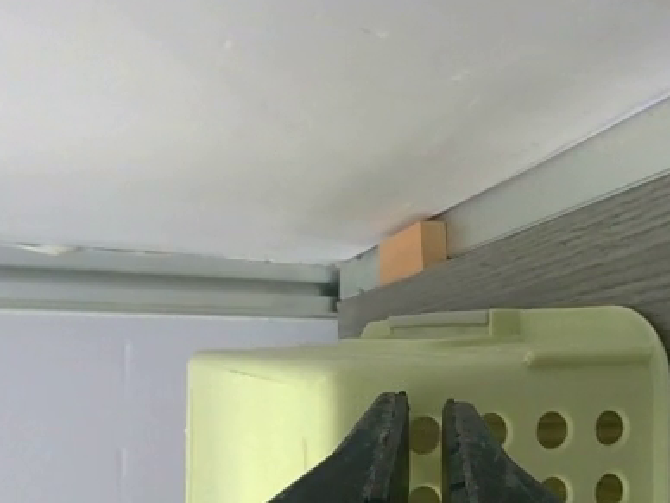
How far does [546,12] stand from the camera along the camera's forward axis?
152 mm

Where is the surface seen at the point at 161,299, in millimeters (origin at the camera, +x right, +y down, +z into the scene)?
(-95, 28, 433)

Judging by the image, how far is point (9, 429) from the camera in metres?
0.416

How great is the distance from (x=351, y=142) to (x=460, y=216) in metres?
0.079

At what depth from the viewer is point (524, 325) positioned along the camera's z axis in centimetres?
19.2

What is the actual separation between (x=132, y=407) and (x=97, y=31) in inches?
12.06

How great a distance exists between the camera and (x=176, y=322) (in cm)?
44.9

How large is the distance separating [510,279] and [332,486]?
0.151m

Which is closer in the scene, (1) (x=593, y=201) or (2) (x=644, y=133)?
(2) (x=644, y=133)

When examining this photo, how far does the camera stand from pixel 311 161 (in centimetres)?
25.3

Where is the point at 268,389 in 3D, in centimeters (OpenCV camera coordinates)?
(-1.7, 3.7, 20.1)

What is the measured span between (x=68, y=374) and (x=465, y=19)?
34.3 cm

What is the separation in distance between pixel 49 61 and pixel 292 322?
0.297 m

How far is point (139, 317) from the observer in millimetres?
441

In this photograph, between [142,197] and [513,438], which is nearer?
[513,438]

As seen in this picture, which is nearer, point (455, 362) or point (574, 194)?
point (455, 362)

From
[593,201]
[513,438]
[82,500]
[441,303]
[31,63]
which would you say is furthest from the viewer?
[82,500]

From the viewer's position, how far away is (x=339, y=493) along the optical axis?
9.0 cm

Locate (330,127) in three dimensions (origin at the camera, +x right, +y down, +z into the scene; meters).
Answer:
(0.000, -0.035, 0.221)

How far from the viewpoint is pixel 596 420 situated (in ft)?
0.532

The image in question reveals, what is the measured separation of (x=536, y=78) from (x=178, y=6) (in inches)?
3.28

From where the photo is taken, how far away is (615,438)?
0.163 metres

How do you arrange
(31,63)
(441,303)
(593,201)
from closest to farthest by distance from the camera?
(31,63) < (593,201) < (441,303)
